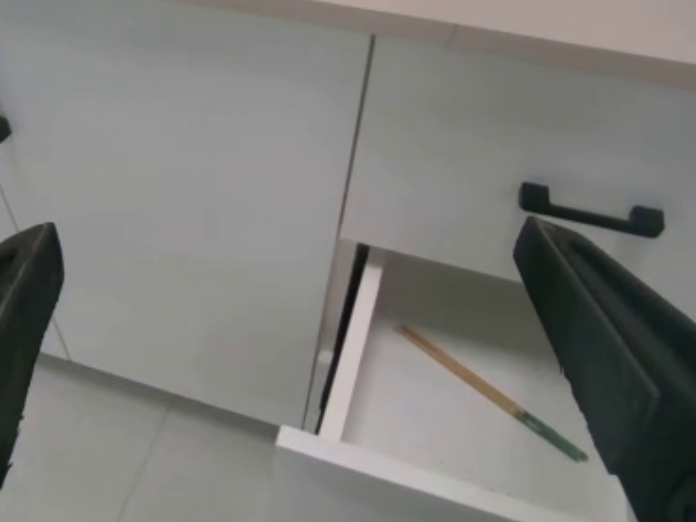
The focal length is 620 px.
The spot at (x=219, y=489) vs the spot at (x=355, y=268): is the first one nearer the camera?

no

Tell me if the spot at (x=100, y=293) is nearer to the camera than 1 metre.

yes

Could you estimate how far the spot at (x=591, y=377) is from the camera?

around 0.111 metres

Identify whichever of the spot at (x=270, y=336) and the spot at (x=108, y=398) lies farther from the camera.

the spot at (x=108, y=398)

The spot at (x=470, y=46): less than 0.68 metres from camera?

yes

